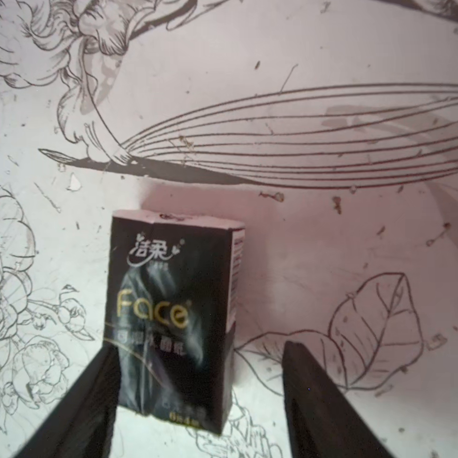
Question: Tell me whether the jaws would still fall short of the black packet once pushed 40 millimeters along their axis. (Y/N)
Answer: N

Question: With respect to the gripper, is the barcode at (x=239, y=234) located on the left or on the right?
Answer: right

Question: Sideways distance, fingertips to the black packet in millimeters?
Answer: It comes to 10 millimeters left.

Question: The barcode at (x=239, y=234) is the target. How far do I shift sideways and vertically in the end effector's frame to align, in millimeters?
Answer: Move the gripper 13 millimeters right and 22 millimeters up.

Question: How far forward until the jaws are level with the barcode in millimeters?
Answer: Still 31 millimeters.

